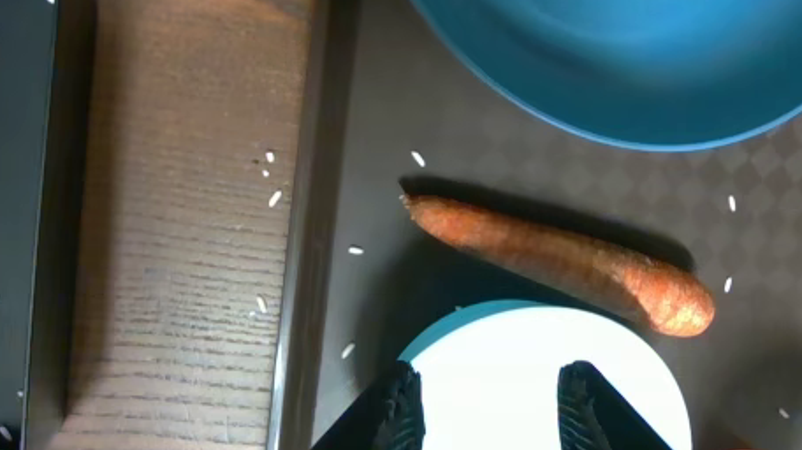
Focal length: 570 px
(1) from the fingertips, is the carrot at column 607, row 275 under 10in away
a. Yes
b. No
Solution: a. Yes
(2) Could you tell me the side and height adjustment to line the gripper up with the brown tray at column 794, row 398?
a. left 6in, up 5in
b. right 6in, down 5in
c. left 6in, down 5in
d. right 6in, up 5in
Solution: b. right 6in, down 5in
(3) how much further does the gripper need to advance to be level with the brown tray
a. 3in
b. 7in
c. 5in
Solution: c. 5in
